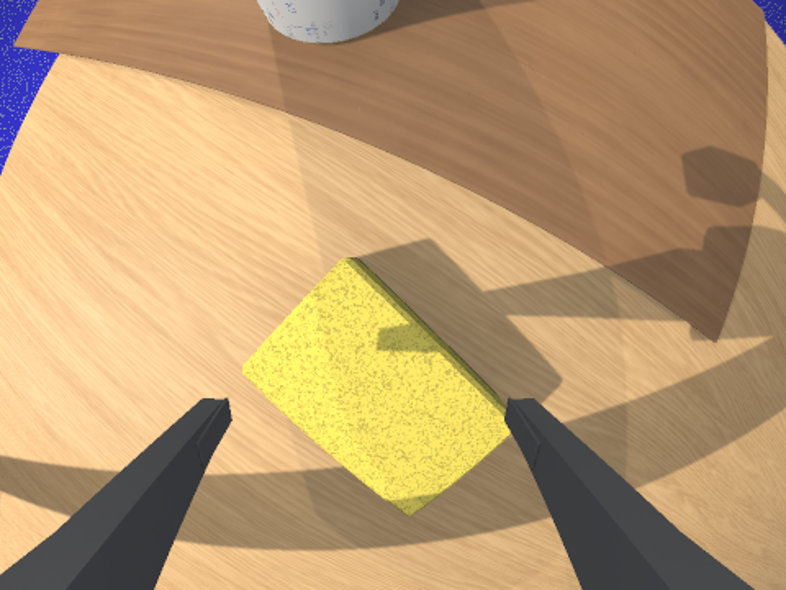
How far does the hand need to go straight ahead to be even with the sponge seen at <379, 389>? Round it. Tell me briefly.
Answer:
4 cm along the approach axis.
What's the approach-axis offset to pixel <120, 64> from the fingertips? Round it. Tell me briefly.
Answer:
Close to 11 cm.
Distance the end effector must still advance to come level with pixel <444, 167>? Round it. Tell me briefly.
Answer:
9 cm.
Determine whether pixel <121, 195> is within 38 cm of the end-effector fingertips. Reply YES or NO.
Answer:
YES
